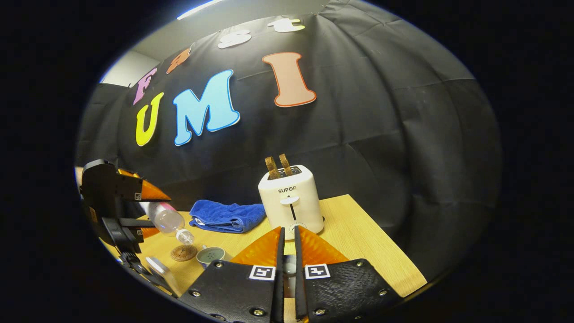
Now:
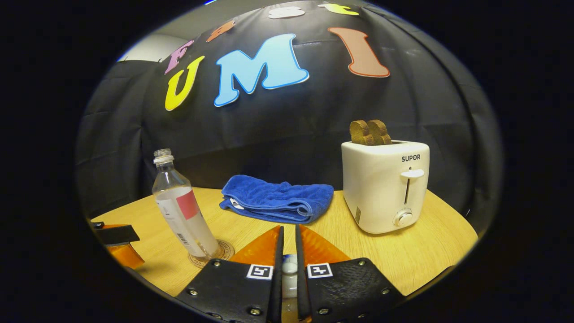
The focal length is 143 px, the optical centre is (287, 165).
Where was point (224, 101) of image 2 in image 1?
[181, 141]
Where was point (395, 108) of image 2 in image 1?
[319, 132]
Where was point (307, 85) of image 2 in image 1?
[240, 124]
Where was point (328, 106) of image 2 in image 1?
[258, 141]
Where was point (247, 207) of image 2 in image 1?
[207, 224]
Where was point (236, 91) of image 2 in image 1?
[189, 133]
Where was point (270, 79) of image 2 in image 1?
[212, 122]
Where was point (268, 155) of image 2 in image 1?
[219, 183]
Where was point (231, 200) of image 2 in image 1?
[196, 219]
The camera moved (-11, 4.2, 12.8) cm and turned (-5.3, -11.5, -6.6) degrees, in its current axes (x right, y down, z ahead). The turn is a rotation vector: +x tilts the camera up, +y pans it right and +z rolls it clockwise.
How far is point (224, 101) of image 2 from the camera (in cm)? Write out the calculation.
Same point in image 1: (181, 141)
Lens distortion: too large to triangulate
Depth by eye ≈ 42.9 cm
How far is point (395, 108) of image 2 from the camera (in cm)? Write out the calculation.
Same point in image 1: (319, 132)
Lens distortion: too large to triangulate
Depth by eye ≈ 31.5 cm
